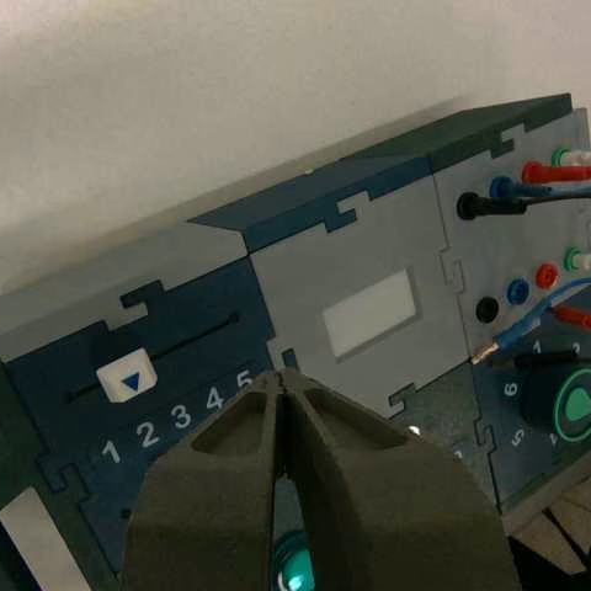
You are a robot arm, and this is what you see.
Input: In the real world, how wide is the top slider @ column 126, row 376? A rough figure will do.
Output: About 2 cm.
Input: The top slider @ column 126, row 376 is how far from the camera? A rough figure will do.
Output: About 20 cm.
